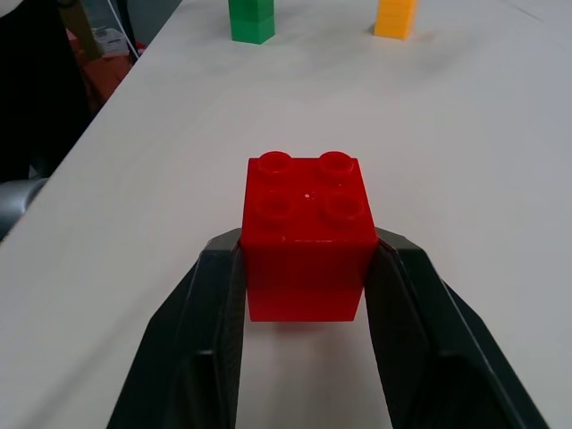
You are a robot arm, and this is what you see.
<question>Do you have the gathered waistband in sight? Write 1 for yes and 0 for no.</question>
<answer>0</answer>
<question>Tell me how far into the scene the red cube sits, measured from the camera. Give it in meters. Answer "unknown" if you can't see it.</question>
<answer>0.080</answer>
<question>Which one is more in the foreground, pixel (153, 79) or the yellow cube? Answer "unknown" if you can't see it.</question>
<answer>pixel (153, 79)</answer>
